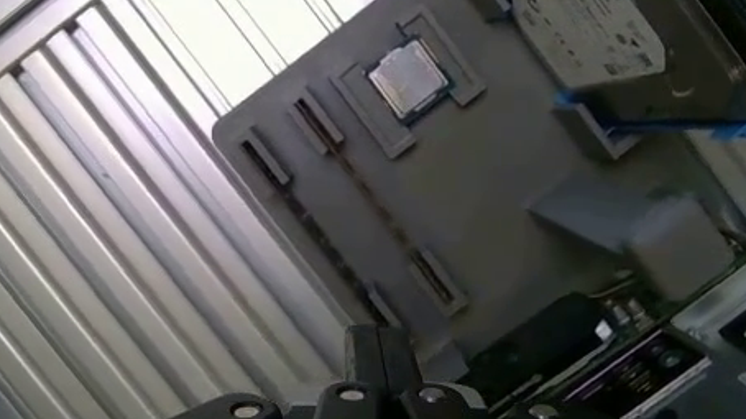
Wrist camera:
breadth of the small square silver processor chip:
3.3 centimetres
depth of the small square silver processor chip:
34.7 centimetres
